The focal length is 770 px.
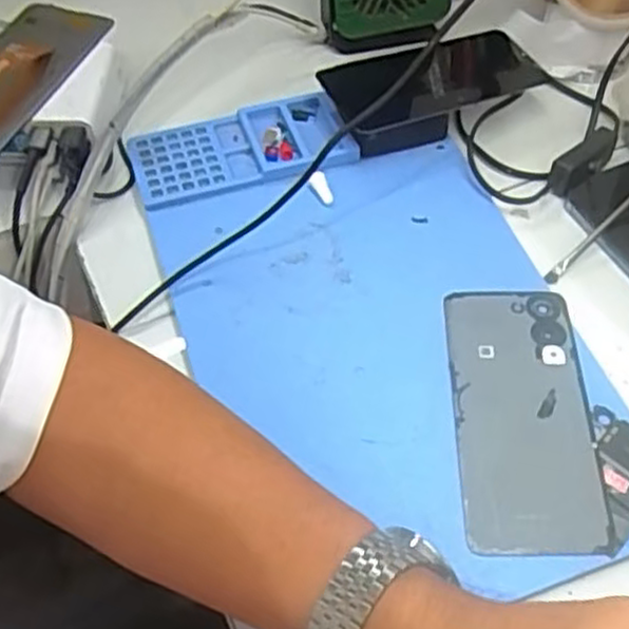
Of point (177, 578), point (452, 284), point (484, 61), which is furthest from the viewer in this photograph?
point (484, 61)

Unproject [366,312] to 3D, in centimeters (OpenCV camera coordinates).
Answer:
(3.2, -0.1, 45.0)

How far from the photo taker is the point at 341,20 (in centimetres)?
59.7

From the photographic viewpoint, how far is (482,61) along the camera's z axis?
2.412 ft

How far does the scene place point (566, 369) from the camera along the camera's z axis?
0.420m

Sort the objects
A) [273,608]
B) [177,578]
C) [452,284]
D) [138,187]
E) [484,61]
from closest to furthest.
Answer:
[273,608] < [177,578] < [452,284] < [138,187] < [484,61]

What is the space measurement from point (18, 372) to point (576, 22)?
1.452ft

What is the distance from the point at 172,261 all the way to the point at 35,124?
136 millimetres

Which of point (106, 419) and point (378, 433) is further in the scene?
point (378, 433)

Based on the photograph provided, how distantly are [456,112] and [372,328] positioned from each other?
0.177 m

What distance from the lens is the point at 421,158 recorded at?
523mm

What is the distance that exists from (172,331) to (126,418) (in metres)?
0.132

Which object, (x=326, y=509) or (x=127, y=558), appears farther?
(x=127, y=558)

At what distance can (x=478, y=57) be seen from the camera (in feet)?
2.391

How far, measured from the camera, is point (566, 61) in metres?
0.566

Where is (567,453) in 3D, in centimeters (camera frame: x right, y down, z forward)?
(13.2, 7.2, 38.9)

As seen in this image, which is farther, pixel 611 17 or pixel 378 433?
pixel 611 17

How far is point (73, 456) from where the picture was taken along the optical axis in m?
0.345

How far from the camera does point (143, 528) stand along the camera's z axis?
0.331 metres

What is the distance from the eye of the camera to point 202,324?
45.0 centimetres

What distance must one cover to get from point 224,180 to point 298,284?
0.097 metres

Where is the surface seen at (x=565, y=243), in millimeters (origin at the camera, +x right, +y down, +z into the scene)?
(169, -48, 504)
